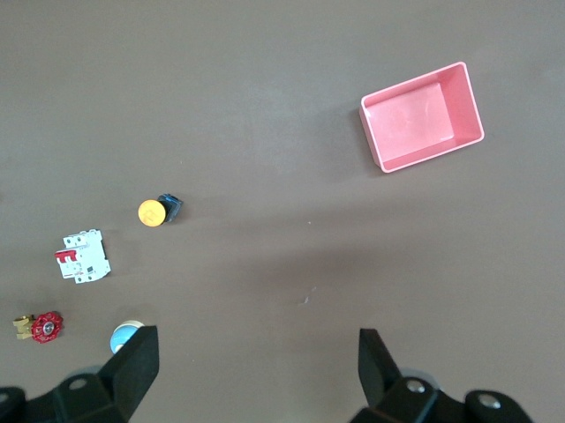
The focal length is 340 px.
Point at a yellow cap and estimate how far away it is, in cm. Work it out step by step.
Position in the image: (152, 211)
Endpoints: (152, 199), (152, 226)
Apparent span = 226 − 199 = 27 px
Physical span ≈ 3.8 cm
Distance = focal length × physical span / apparent span = 340 × 3.8 / 27 = 47.9 cm
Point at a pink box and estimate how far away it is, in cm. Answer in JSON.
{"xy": [418, 119], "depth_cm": 52.5}
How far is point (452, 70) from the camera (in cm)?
47.1
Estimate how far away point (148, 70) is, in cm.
52.9
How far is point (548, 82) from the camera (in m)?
0.511
